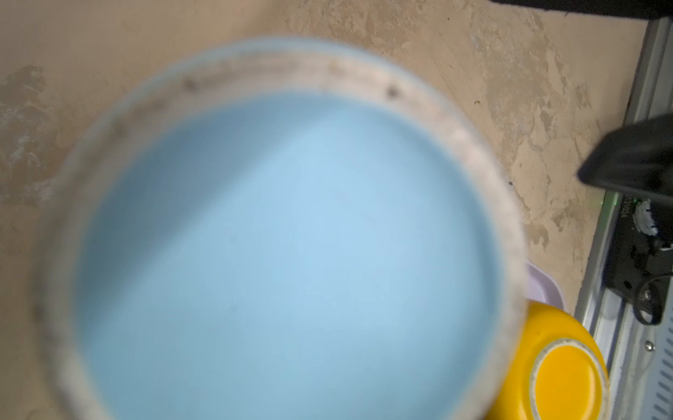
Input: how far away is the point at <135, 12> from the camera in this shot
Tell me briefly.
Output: 19.6 cm.
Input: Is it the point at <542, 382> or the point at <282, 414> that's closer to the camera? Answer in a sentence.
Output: That would be the point at <282, 414>.
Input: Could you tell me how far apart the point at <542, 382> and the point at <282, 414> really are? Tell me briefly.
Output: Somewhere around 15.4 cm.
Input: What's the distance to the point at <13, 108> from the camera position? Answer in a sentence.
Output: The camera is 16.9 cm from the point at <13, 108>.
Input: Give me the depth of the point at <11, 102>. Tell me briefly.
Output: Roughly 16.9 cm from the viewpoint.
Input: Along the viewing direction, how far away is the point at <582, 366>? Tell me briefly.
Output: 16.6 cm, roughly.
